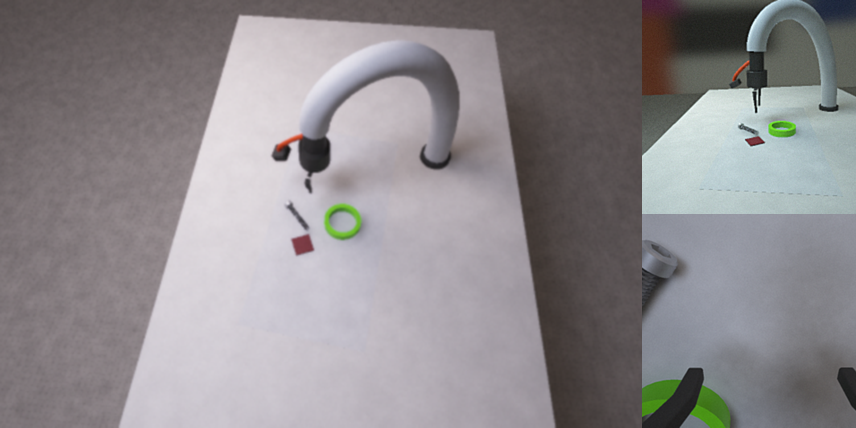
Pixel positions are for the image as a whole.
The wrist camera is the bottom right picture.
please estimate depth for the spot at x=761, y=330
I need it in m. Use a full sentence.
Measured from the camera, the spot at x=761, y=330 is 0.176 meters away.
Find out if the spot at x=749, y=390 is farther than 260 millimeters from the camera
no
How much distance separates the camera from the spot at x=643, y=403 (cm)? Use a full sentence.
Measured from the camera, the spot at x=643, y=403 is 17.3 centimeters away.
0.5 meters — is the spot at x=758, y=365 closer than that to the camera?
yes
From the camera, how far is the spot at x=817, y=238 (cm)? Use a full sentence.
The distance between the lens and the spot at x=817, y=238 is 14.7 centimeters.
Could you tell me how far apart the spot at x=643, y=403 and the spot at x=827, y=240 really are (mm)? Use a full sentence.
A string stretched from the spot at x=643, y=403 to the spot at x=827, y=240 would measure 188 millimeters.
